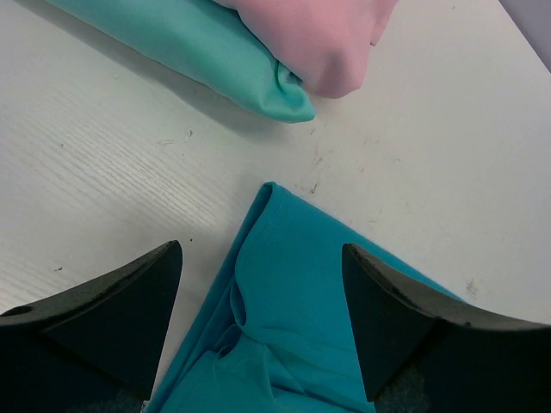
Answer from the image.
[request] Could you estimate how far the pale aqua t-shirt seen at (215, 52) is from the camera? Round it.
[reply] 17 centimetres
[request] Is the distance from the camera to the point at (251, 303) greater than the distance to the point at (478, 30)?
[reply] no
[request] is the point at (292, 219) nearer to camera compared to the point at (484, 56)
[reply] yes
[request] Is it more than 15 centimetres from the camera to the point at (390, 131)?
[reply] yes
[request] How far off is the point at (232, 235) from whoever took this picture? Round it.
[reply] 23 centimetres
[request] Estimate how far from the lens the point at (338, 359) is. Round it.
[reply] 25 centimetres
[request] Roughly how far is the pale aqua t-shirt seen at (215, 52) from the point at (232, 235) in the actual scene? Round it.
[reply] 11 centimetres
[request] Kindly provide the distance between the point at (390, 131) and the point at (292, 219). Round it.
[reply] 12 centimetres
